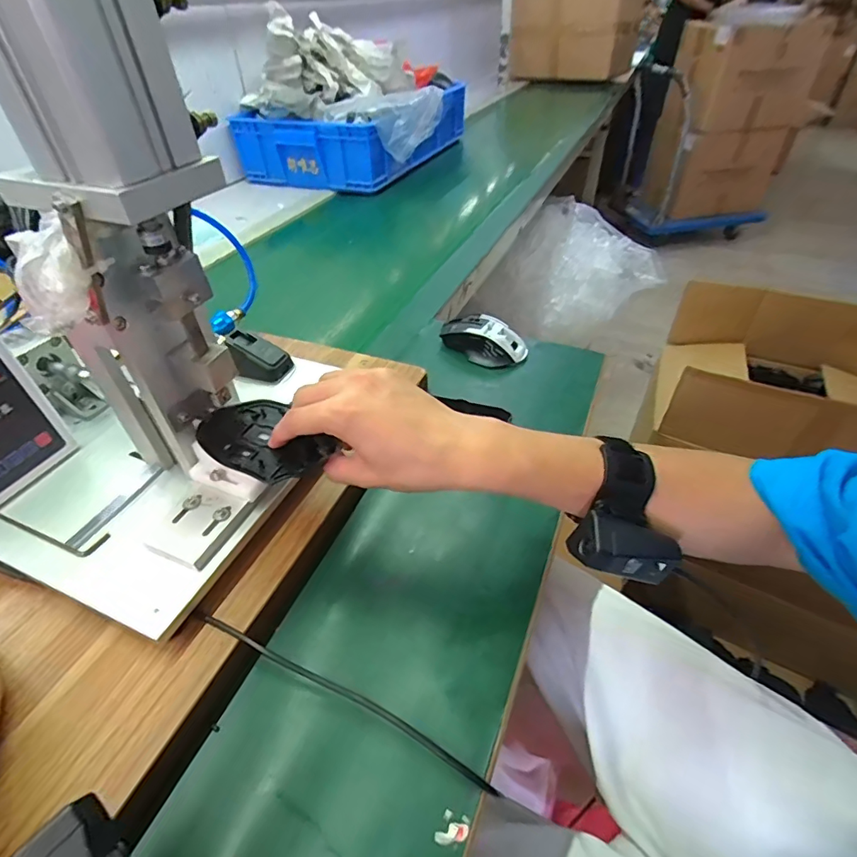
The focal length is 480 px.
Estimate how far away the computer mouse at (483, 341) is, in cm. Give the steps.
Edges: (447, 322), (525, 360)
Actual size: about 11.1 cm
Size in pixels = sqrt((525 - 447)^2 + (360 - 322)^2) = 87 px
Distance = focal length * actual size / size in pixels = 480 * 11.1 / 87 = 61.2 cm
